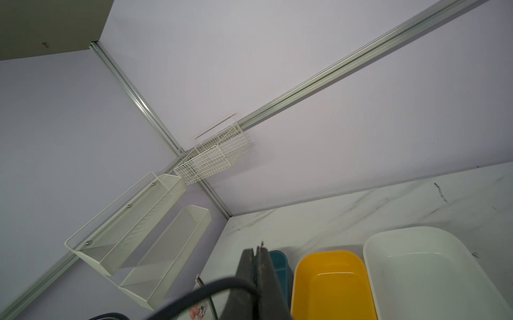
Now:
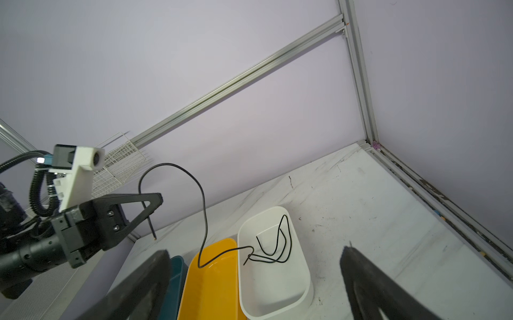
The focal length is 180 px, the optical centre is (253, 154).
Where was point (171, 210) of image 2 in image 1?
[262, 196]
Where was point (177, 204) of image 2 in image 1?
[270, 192]
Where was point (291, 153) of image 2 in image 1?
[443, 151]
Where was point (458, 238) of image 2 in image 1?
out of view
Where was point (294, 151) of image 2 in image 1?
[449, 147]
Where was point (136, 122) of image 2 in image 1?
[244, 103]
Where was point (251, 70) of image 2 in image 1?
[407, 24]
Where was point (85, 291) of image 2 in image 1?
[192, 252]
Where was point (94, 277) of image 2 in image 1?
[199, 243]
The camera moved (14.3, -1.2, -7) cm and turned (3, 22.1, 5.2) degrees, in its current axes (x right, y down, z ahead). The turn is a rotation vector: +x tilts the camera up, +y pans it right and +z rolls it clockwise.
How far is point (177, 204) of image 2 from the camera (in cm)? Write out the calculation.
In image 1: (270, 192)
Lens distortion: small
With the camera's turn undone = (270, 192) rotated by (-3, -22.1, -5.2) degrees = (203, 205)
Shift in x = 203 - 177 = 26 px
Pixels from centre = 203 - 253 = -50 px
Depth = (focal length * move right - pixels from centre * move ahead) / shift = (180 * 14.3 - (-50) * (-7)) / 26 = (2574 - 350) / 26 = 2224 / 26 = 85.5 cm
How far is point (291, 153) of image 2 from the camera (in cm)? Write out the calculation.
In image 1: (443, 151)
Lens distortion: small
With the camera's turn undone = (443, 151) rotated by (-3, -22.1, -5.2) degrees = (334, 150)
Shift in x = 334 - 291 = 43 px
Pixels from centre = 334 - 253 = 81 px
Depth = (focal length * move right - pixels from centre * move ahead) / shift = (180 * 14.3 - 81 * (-7)) / 43 = (2574 - (-567)) / 43 = 3141 / 43 = 73.0 cm
